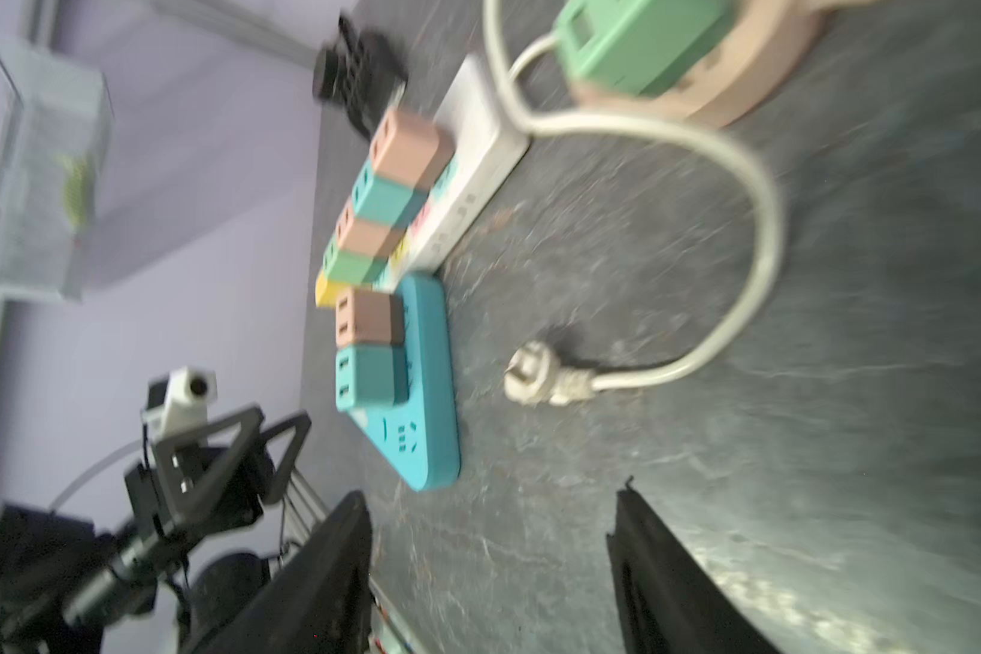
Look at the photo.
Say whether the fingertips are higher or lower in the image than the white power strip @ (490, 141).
Lower
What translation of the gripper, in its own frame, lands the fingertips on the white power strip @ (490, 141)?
Right 0.1 cm, then up 5.3 cm, then forward 20.0 cm
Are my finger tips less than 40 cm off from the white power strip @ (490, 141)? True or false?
True
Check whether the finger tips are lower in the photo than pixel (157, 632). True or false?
False
